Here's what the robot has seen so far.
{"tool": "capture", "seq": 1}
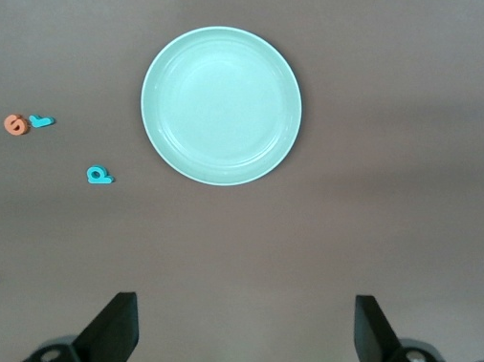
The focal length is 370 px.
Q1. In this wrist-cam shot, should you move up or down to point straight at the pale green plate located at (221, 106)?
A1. Up.

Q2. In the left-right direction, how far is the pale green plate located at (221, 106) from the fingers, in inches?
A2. Left 2.1 inches.

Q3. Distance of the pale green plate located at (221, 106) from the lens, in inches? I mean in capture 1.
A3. 18.8 inches.

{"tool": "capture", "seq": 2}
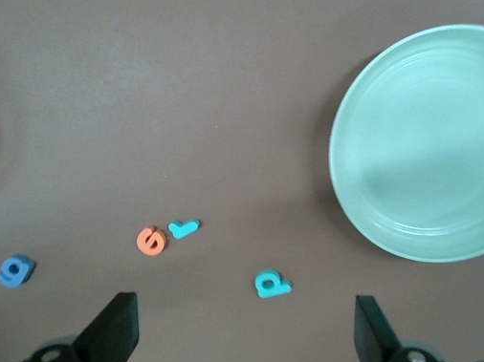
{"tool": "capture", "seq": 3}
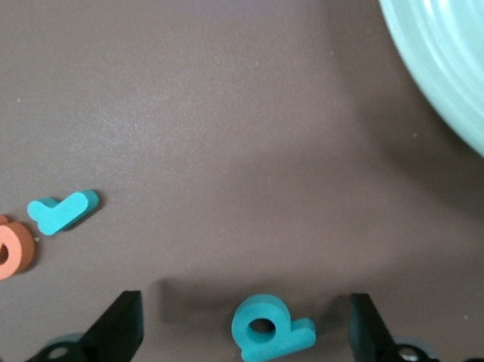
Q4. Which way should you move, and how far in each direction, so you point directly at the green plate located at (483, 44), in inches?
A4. Right 3.4 inches; up 4.2 inches.

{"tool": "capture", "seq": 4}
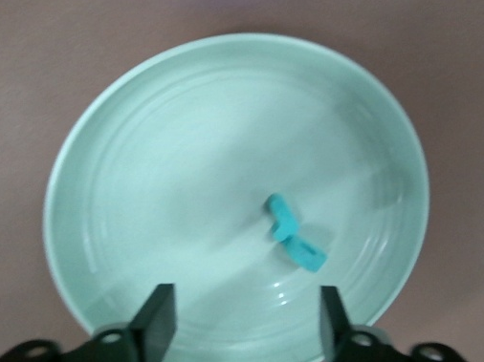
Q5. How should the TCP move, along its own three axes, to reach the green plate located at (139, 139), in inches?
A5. Left 2.2 inches; up 2.8 inches; forward 1.2 inches.

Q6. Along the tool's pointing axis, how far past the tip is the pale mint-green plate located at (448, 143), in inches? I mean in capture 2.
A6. 6.5 inches.

